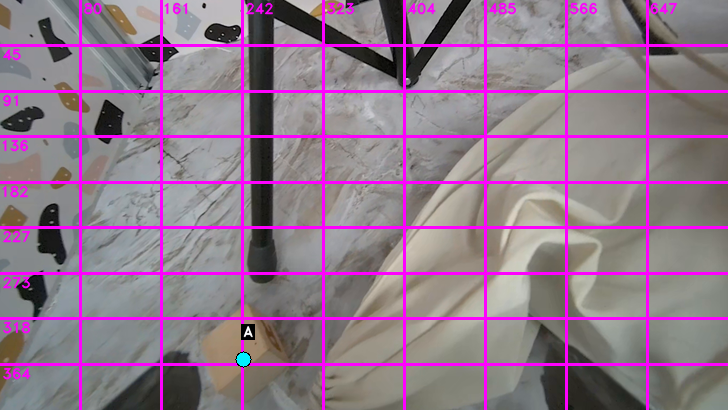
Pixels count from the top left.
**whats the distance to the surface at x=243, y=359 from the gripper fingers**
It measures 10.8 cm.

